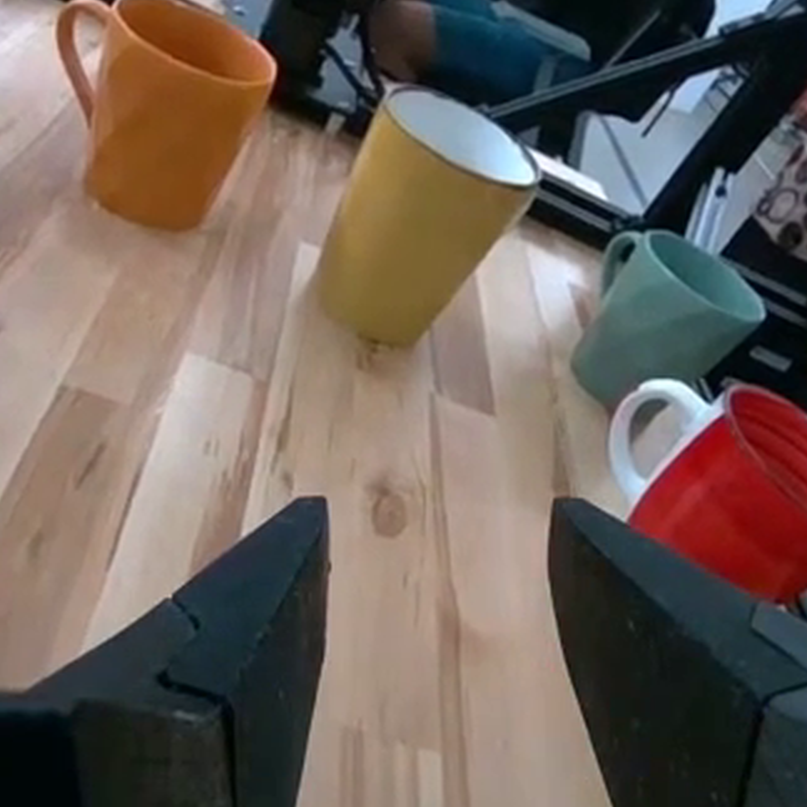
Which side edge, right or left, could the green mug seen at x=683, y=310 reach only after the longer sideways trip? Left.
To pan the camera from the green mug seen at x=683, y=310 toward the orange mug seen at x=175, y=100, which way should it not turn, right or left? Right.
